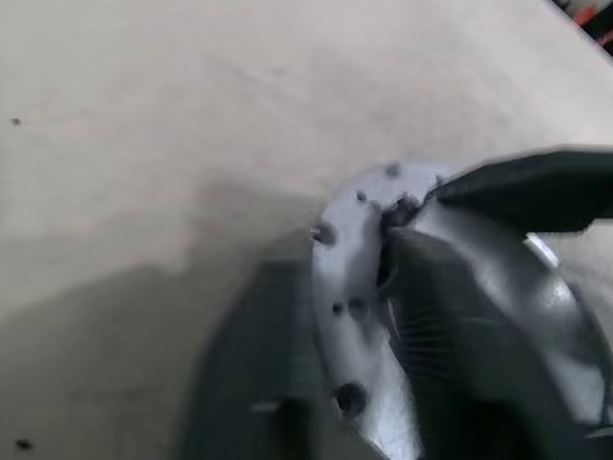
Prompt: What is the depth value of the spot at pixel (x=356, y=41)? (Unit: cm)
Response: 21.6cm

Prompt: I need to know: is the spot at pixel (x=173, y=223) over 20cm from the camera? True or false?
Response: False

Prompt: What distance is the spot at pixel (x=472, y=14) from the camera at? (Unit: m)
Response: 0.315m

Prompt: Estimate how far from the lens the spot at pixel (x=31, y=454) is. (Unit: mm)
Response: 85mm

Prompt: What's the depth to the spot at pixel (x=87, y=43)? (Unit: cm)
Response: 13.9cm

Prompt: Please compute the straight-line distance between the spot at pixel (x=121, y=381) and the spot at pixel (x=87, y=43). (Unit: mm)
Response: 96mm

